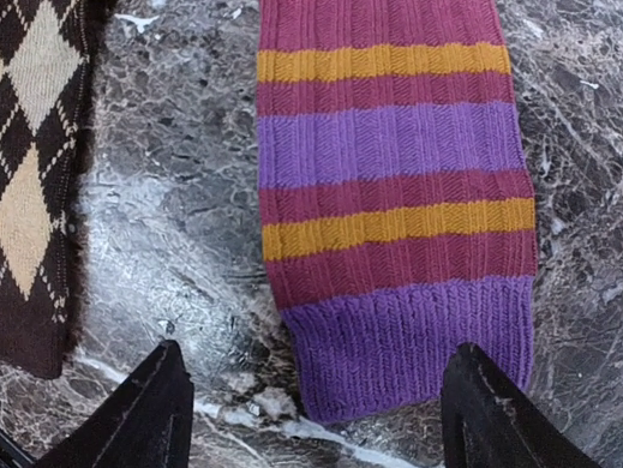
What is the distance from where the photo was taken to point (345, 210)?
118 millimetres

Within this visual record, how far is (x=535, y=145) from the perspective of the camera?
0.401 ft

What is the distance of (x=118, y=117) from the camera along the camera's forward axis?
12.5 cm

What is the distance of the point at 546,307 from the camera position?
12.5 cm

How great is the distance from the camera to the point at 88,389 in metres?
0.13

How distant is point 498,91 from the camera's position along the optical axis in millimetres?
114

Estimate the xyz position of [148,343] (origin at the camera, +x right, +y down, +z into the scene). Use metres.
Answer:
(-0.055, 0.037, 0.129)

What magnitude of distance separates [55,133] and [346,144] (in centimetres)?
9.8

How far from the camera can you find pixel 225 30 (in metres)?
0.12

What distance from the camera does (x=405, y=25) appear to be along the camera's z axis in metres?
0.11

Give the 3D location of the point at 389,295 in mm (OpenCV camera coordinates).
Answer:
(23, 18, 120)

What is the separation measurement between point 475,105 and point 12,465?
0.24m

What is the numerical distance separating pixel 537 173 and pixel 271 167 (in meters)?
0.09

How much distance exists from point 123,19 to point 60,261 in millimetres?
88

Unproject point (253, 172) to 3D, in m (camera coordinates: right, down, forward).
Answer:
(-0.018, -0.019, 0.125)

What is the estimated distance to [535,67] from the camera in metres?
0.12

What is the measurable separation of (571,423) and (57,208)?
203 millimetres

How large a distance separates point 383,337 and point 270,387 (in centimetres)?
4.1
